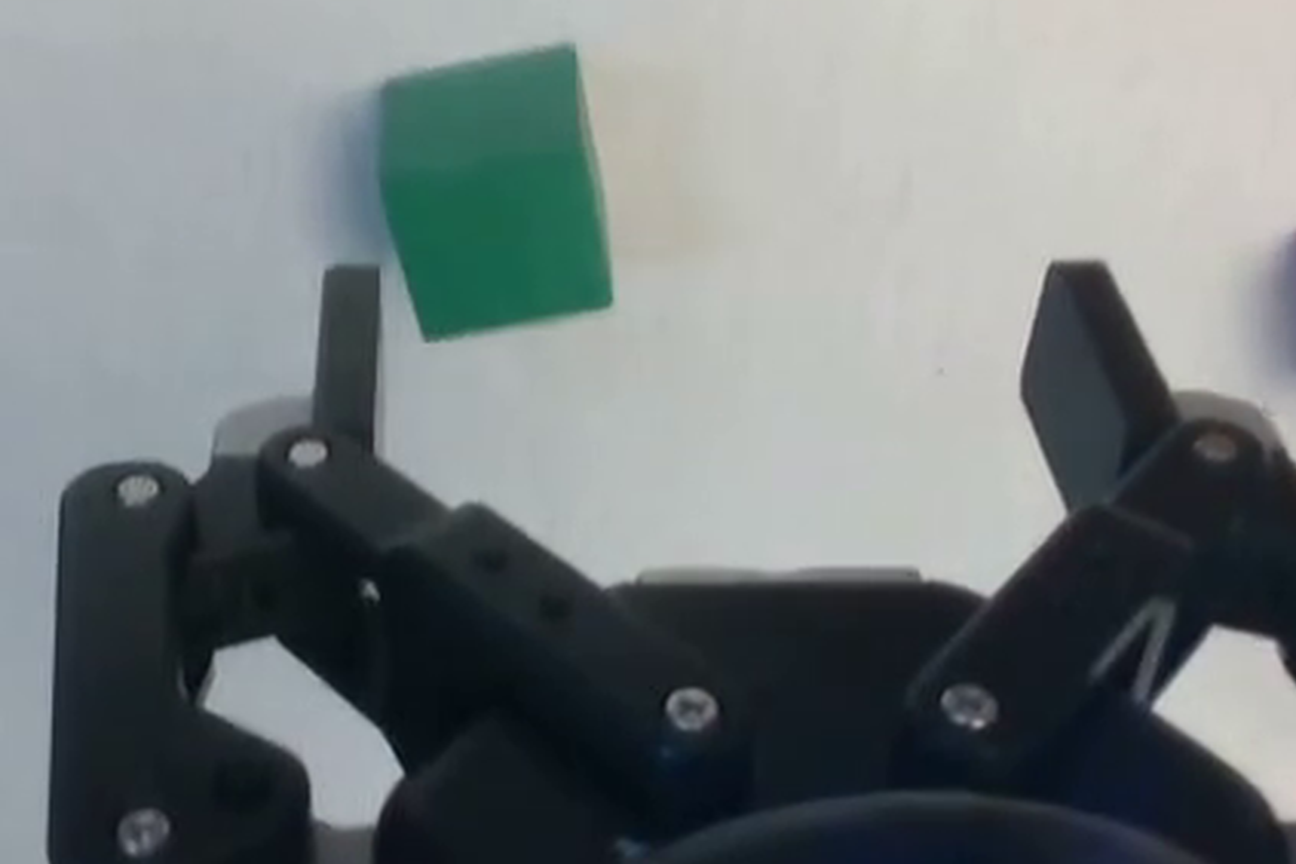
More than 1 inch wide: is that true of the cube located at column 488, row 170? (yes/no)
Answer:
Yes.
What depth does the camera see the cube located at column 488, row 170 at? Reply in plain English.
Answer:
From the viewpoint of this photo, the cube located at column 488, row 170 is 441 millimetres away.
